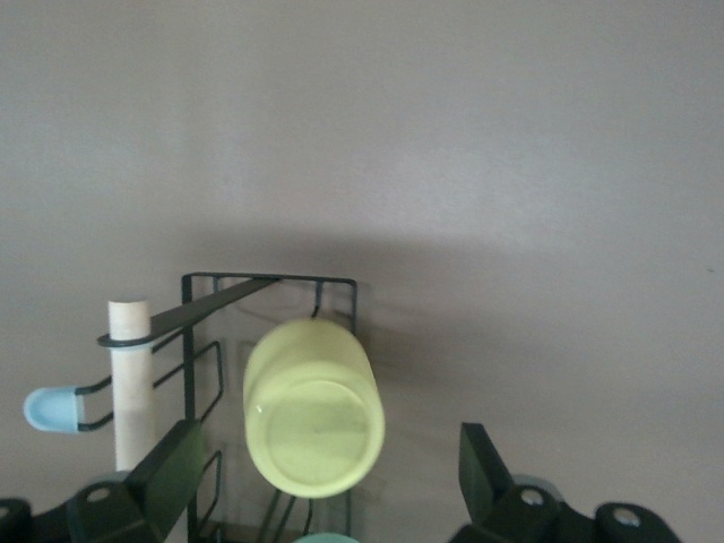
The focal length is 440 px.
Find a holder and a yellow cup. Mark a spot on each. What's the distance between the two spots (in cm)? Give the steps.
Holder: at (216, 302), depth ≈ 23.4 cm
Yellow cup: at (315, 406), depth ≈ 19.1 cm
Offset in the image plane ≈ 7.1 cm
Depth offset = 23.4 - 19.1 = 4.3 cm
Total distance = sqrt(offset in the image plane^2 + depth offset^2) = sqrt(7.1^2 + 4.3^2) = 8.3 cm
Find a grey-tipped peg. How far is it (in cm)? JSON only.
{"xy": [51, 406], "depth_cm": 18.8}
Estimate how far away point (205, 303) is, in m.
0.226
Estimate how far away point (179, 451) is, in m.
0.131
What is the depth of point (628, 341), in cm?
30.9
